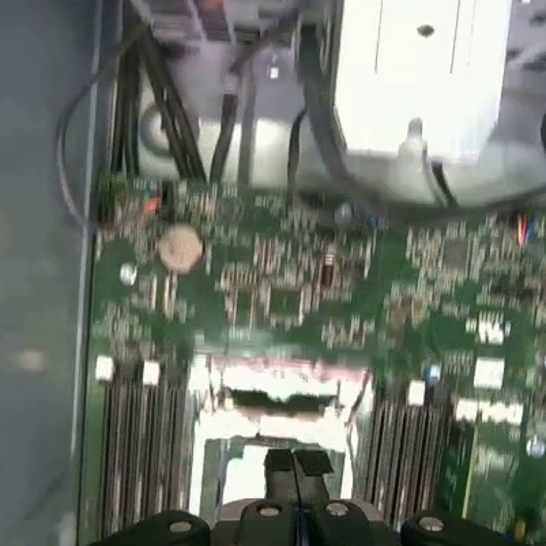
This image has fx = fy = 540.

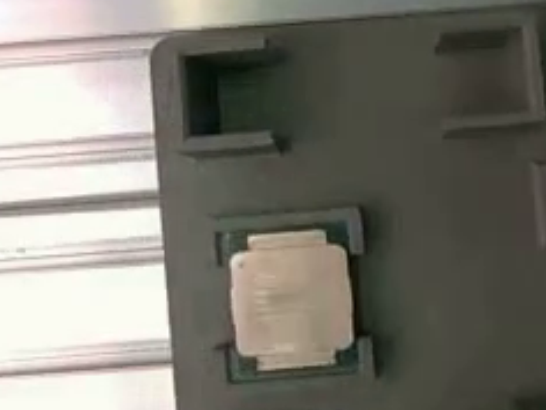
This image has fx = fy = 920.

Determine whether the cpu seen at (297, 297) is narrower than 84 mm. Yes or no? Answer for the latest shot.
yes
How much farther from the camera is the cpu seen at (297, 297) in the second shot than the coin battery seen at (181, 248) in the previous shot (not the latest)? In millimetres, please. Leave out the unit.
84
